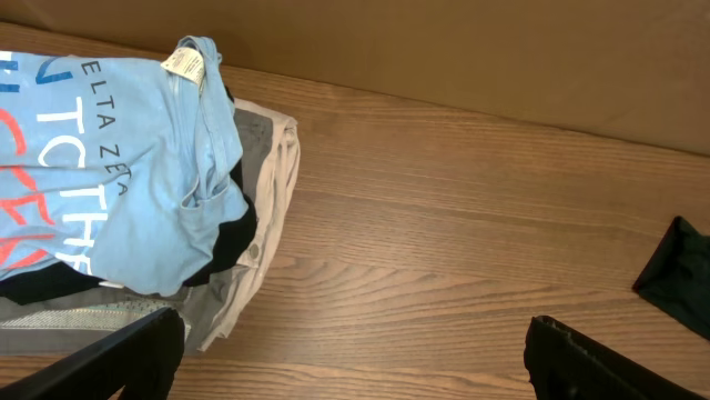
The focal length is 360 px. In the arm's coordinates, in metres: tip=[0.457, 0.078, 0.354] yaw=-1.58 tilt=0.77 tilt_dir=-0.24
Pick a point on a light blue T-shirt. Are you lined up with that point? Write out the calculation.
Light blue T-shirt: pixel (122, 146)
Where the gripper would land if lowered vertically: (290, 311)
Error right in the picture ~ -0.150 m
Error up in the picture ~ 0.128 m
Picture right, in the arm's axes = (cos(yaw), sin(yaw)) = (cos(-1.58), sin(-1.58)) = (-0.009, -1.000)
Picture up, in the arm's axes = (-sin(yaw), cos(yaw)) = (1.000, -0.009)
Move = error right * picture right + error up * picture up = -0.150 * (-0.009, -1.000) + 0.128 * (1.000, -0.009) = (0.129, 0.149) m
New position = tip + move = (0.457, 0.078) + (0.129, 0.149) = (0.586, 0.227) m
Distance to move = sqrt(0.129**2 + 0.149**2) = 0.197 m
Lined up (within 0.02 m)? 0.197 >= 0.02, so no
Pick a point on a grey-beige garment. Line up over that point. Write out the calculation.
Grey-beige garment: pixel (94, 311)
Where the gripper would land if lowered vertically: (290, 311)
Error right in the picture ~ -0.196 m
Error up in the picture ~ -0.003 m
Picture right, in the arm's axes = (cos(yaw), sin(yaw)) = (cos(-1.58), sin(-1.58)) = (-0.009, -1.000)
Picture up, in the arm's axes = (-sin(yaw), cos(yaw)) = (1.000, -0.009)
Move = error right * picture right + error up * picture up = -0.196 * (-0.009, -1.000) + (-0.003) * (1.000, -0.009) = (-0.001, 0.196) m
New position = tip + move = (0.457, 0.078) + (-0.001, 0.196) = (0.456, 0.274) m
Distance to move = sqrt((-0.001)**2 + 0.196**2) = 0.196 m
Lined up to begin with (within 0.02 m)? 0.196 >= 0.02, so no
